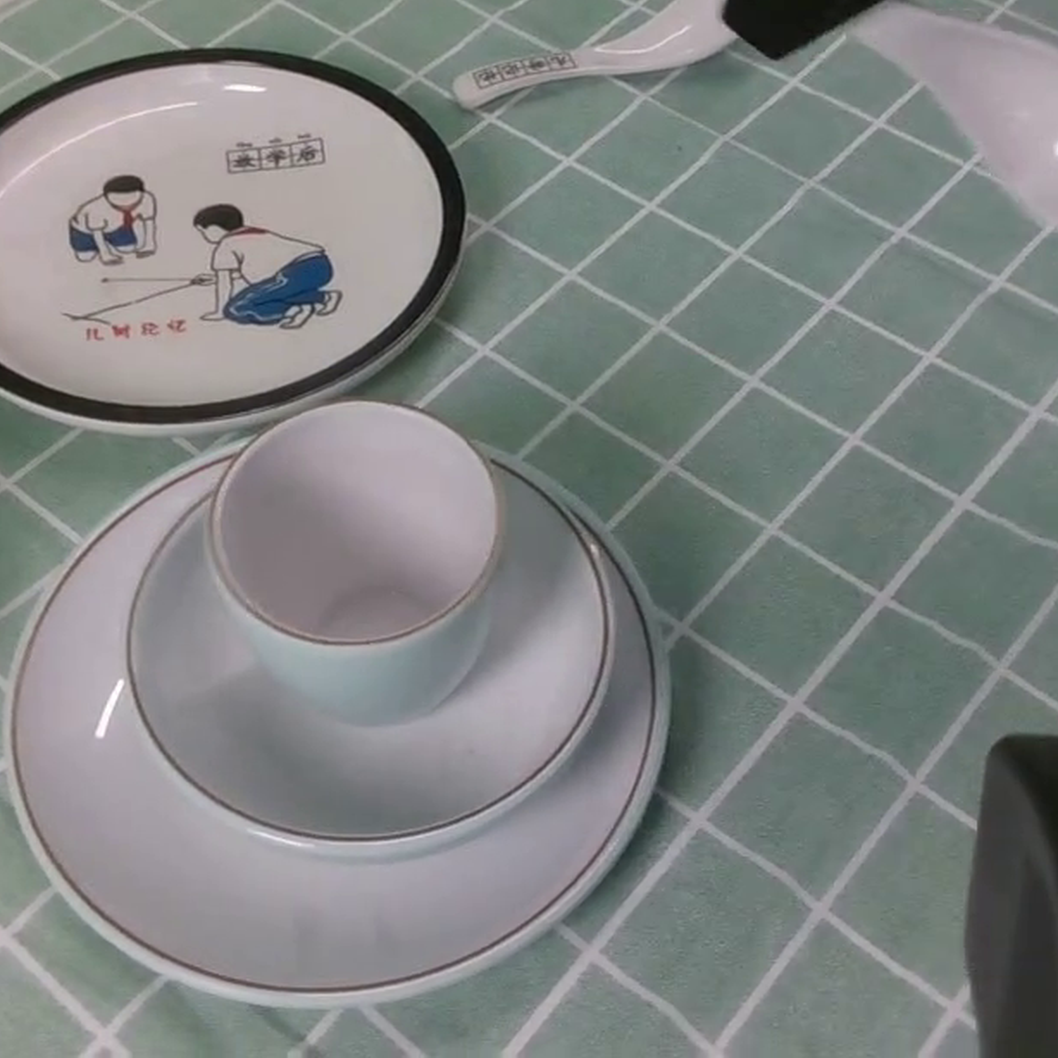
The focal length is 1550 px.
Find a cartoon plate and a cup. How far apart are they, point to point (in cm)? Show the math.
Cartoon plate: pixel (192, 224), depth ≈ 56.3 cm
Cup: pixel (352, 535), depth ≈ 40.5 cm
Offset across the image ≈ 12.7 cm
Depth offset = 56.3 - 40.5 = 15.8 cm
Distance = sqrt(offset across the image^2 + depth offset^2) = sqrt(12.7^2 + 15.8^2) = 20.3 cm
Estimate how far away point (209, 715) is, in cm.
41.3
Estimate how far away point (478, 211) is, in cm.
57.8
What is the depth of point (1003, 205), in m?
0.581
